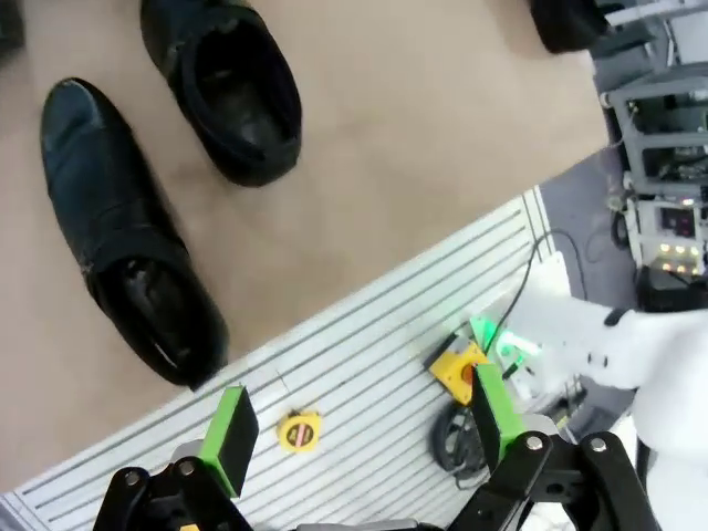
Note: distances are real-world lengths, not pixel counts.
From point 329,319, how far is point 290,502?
311mm

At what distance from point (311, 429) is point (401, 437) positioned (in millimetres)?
172

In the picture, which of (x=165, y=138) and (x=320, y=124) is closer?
(x=165, y=138)

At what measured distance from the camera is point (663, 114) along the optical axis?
1.639 metres

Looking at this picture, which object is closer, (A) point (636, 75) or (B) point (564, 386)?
(B) point (564, 386)

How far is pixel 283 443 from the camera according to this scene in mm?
516

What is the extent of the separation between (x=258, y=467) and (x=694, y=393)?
1.924ft

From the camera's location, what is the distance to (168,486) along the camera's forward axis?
8.8 centimetres

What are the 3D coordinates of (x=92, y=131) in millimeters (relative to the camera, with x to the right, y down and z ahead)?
(-200, -107, 247)

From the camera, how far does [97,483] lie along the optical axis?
0.436 meters

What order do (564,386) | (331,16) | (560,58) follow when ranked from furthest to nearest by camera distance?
(564,386), (560,58), (331,16)

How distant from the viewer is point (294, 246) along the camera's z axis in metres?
0.366

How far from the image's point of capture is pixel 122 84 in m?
0.280

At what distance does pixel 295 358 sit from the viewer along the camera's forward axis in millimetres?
530

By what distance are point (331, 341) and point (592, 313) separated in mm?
387

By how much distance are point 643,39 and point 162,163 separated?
244.1 centimetres

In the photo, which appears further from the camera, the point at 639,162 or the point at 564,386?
the point at 639,162

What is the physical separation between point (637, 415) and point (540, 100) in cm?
43.1

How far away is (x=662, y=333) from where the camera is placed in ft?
1.361

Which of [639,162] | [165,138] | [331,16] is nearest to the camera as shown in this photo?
[165,138]

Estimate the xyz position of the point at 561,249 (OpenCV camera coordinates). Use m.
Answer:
(1.004, -0.108, 1.789)

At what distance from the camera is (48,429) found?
0.944 feet

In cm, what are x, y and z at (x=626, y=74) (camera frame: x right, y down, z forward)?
(177.8, -129.1, 198.2)
